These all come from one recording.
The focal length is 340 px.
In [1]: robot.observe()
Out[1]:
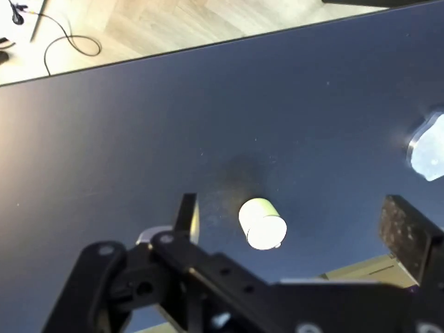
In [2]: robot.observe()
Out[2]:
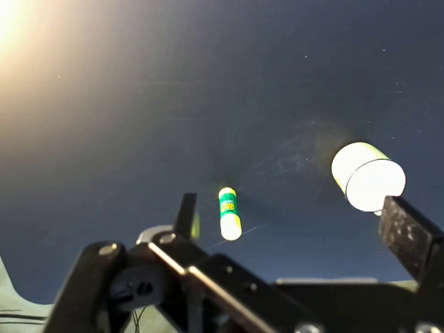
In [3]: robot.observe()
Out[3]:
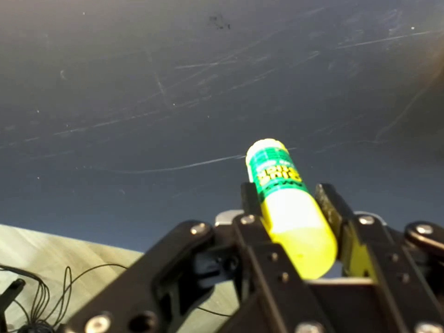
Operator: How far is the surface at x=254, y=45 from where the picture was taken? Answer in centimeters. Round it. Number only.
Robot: 31
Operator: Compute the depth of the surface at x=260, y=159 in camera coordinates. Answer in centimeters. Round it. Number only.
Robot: 20
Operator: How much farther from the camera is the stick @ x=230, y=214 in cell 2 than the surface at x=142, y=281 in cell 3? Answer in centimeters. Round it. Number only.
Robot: 44
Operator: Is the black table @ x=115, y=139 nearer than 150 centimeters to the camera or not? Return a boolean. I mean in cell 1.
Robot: true
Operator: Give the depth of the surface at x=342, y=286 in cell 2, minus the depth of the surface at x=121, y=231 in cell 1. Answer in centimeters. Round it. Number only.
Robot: -67
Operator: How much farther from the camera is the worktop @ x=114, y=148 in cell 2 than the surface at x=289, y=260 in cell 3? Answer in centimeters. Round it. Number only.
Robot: 48
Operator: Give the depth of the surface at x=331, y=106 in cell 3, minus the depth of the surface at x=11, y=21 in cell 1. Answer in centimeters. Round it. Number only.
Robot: -100
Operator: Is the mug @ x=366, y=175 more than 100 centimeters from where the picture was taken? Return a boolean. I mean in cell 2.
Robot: false
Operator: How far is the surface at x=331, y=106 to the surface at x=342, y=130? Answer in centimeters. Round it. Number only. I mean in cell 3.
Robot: 3
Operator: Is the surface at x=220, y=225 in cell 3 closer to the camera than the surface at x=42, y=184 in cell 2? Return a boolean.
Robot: true
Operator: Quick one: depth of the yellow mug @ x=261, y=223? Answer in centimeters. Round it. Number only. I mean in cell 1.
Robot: 73
